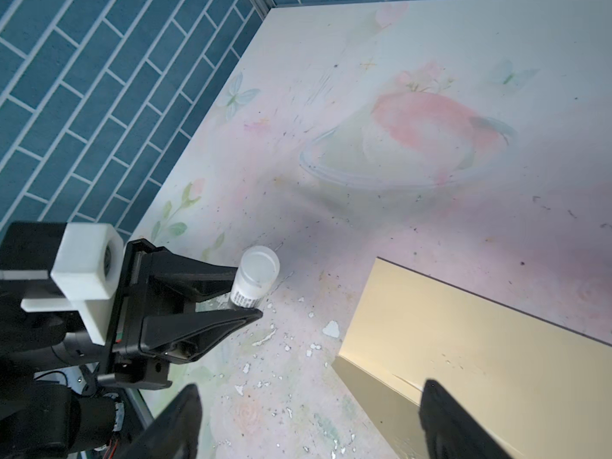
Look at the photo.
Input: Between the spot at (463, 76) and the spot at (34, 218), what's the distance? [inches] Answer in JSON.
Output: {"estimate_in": 29.1}
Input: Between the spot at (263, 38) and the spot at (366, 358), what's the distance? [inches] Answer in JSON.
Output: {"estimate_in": 24.7}
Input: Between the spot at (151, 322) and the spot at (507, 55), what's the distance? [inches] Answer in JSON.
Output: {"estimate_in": 18.0}
